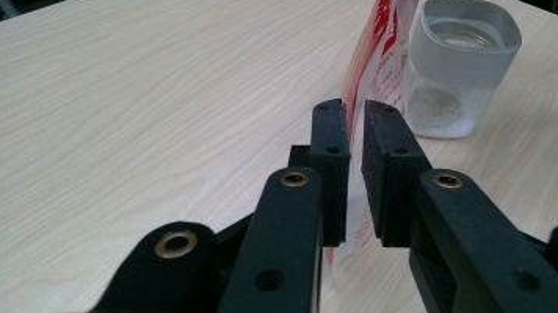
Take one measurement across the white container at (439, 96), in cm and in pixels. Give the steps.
True size ≈ 12.2 cm
Edges: (446, 139), (474, 1)
Size in pixels = √((474 - 446)² + (139 - 1)²) = 141 px
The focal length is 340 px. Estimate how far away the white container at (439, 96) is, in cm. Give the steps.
Distance = focal length × true size / size in pixels = 340 × 12.2 / 141 = 29.4 cm
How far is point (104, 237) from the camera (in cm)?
24.2
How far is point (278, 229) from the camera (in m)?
0.06
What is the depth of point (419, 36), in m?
0.26
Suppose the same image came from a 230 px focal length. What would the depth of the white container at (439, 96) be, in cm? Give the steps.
Distance = focal length × true size / size in pixels = 230 × 12.2 / 141 = 19.9 cm
